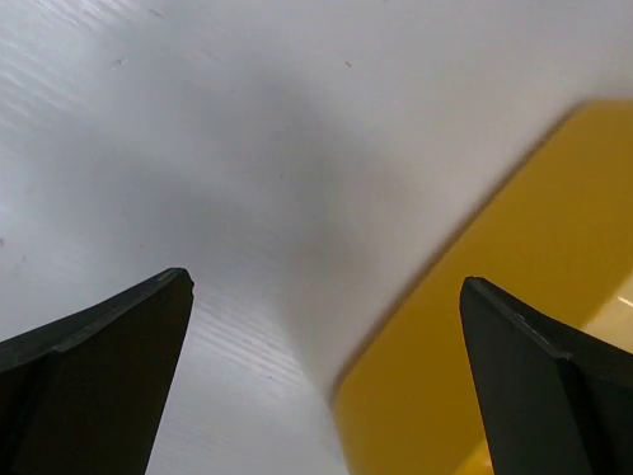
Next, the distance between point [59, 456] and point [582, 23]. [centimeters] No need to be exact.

32 cm

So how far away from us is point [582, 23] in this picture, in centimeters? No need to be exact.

28 cm

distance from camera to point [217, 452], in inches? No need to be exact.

12 in

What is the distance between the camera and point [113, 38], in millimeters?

214 mm

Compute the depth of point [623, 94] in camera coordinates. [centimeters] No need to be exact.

31 cm

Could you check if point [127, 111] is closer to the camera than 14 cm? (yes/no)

no

